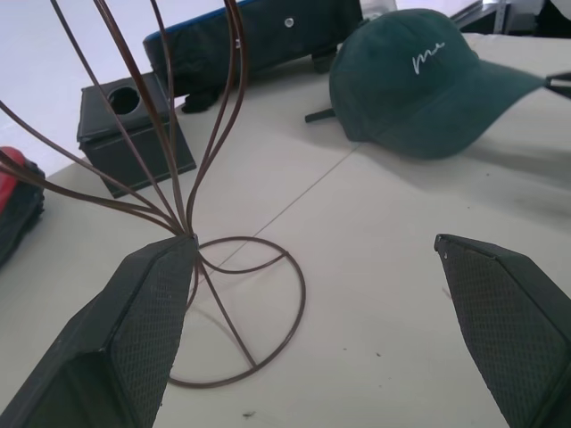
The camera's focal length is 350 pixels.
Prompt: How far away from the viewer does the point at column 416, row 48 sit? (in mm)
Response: 383 mm

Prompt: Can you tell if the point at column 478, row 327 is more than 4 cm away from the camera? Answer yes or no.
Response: yes

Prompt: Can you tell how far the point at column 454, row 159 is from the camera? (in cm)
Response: 39.4 cm

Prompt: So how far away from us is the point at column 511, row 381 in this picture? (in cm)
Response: 7.0 cm

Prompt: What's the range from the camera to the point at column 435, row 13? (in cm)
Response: 40.1 cm

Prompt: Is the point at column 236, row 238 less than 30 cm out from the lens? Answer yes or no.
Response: no

